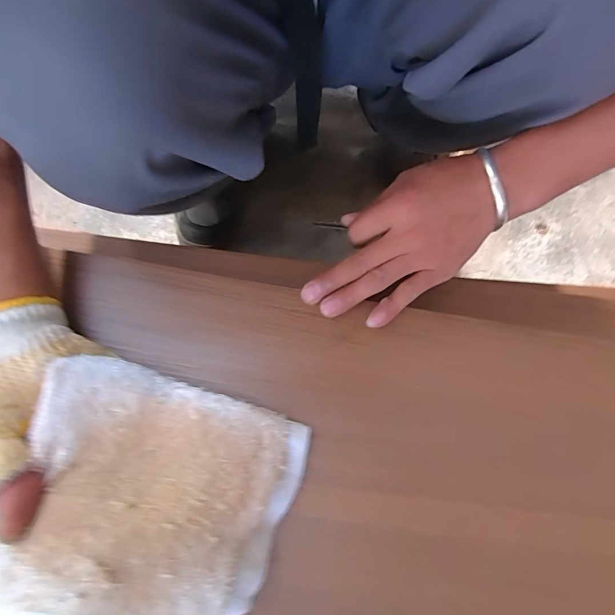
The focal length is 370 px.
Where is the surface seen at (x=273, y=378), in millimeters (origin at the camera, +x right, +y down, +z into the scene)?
(-27, 57, 283)

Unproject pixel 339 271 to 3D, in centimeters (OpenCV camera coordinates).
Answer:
(2.5, -2.8, 29.8)

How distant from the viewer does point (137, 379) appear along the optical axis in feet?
0.766

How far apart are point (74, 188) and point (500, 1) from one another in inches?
10.87

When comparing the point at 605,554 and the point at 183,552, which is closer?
the point at 183,552

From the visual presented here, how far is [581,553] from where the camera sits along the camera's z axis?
280 millimetres

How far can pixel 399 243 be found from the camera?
0.295 m

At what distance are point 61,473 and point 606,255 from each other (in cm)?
74.1

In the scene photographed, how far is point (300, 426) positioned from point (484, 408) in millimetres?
157

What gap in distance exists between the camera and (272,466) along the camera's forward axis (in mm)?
232

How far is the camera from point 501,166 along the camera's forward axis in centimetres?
29.1

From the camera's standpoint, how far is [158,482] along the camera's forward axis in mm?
201

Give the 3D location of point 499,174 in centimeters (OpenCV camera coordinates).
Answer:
(14.3, -9.7, 29.3)

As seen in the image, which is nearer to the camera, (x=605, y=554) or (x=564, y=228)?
(x=605, y=554)

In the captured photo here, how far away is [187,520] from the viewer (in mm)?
190

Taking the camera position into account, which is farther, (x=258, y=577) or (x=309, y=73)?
(x=309, y=73)

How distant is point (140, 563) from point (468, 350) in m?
0.277

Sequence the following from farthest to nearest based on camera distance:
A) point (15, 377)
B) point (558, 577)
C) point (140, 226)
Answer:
point (140, 226)
point (558, 577)
point (15, 377)

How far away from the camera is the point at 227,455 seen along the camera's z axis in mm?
221

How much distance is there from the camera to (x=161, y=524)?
0.610 feet

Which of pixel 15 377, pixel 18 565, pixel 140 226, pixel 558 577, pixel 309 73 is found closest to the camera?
pixel 18 565

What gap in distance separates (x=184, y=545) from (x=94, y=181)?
0.236 meters

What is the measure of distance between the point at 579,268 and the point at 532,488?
1.407 feet
